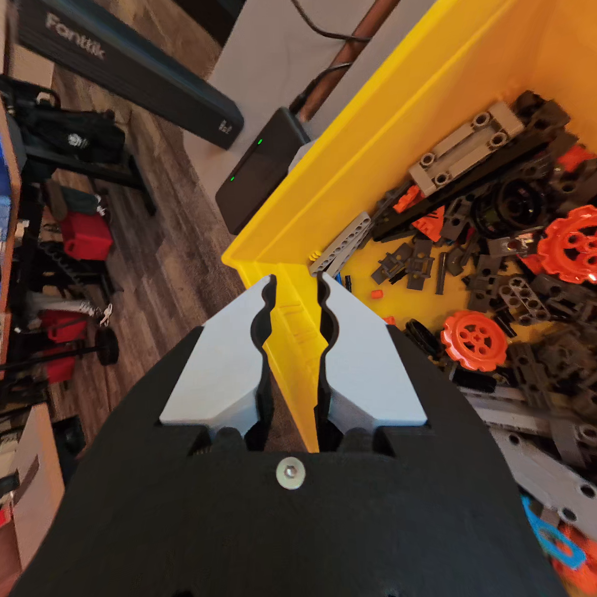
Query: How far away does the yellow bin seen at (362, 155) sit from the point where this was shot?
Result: 14.2 centimeters
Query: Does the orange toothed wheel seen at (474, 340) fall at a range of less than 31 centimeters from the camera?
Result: yes
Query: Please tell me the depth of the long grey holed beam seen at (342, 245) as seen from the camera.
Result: 21.1 centimeters
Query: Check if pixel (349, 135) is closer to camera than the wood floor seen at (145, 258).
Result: yes
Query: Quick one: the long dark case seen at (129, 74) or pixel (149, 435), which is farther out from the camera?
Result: the long dark case seen at (129, 74)
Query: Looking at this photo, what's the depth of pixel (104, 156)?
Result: 186.5 centimeters
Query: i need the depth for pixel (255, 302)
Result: 10.8 centimeters
